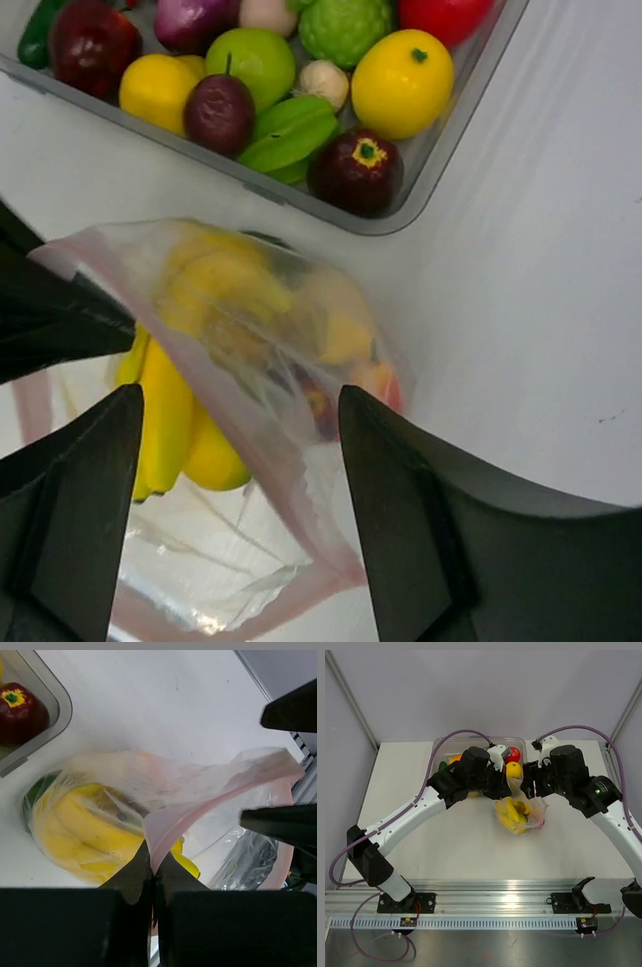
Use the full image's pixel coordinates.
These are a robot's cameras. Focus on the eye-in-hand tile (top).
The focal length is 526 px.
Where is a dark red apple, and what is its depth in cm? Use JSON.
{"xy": [357, 164], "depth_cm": 38.2}
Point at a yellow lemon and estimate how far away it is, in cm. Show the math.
Pixel: (400, 79)
Endpoints: (369, 50), (437, 118)
Size in pixels = √((437 − 369)² + (118 − 50)²) = 96 px
Actual size ≈ 7.7 cm
Depth = focal length × actual size ÷ size in pixels = 526 × 7.7 ÷ 96 = 42.2 cm
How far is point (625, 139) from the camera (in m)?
0.448
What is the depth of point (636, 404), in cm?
42.3
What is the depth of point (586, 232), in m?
0.443
